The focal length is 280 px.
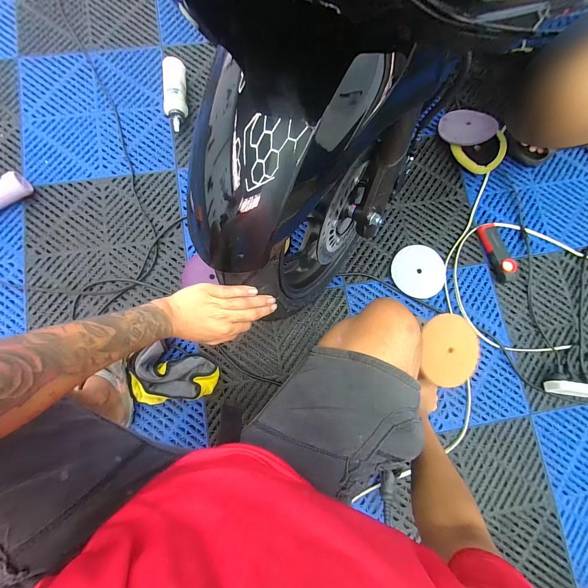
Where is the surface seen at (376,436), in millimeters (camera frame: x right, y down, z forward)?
(109, 189, 371)

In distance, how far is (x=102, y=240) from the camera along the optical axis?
75.1cm

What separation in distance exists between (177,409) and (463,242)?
87.9 cm

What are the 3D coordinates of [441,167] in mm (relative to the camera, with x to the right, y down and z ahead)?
(429, -368, 811)

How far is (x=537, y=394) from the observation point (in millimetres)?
720

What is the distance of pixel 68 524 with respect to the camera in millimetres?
288

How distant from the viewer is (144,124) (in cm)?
80.6

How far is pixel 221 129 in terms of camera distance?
0.937ft

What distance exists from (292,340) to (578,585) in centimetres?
87.9

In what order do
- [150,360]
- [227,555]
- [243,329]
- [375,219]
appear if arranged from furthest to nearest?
1. [150,360]
2. [375,219]
3. [243,329]
4. [227,555]

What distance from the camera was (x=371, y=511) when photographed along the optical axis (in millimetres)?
663

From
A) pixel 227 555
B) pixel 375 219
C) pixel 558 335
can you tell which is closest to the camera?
pixel 227 555

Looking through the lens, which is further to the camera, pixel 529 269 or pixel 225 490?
pixel 529 269

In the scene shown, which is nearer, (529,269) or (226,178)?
(226,178)

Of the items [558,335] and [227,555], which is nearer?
[227,555]

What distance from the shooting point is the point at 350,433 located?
36.9 cm

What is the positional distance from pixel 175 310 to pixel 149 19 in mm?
1018

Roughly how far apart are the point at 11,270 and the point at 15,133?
1.334 ft

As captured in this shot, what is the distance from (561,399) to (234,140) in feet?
3.183

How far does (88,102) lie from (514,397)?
143.0 cm

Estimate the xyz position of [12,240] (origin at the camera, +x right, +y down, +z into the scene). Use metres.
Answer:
(-0.753, -0.142, 0.746)

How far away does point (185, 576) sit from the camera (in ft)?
0.531

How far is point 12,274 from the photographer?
73.4 cm
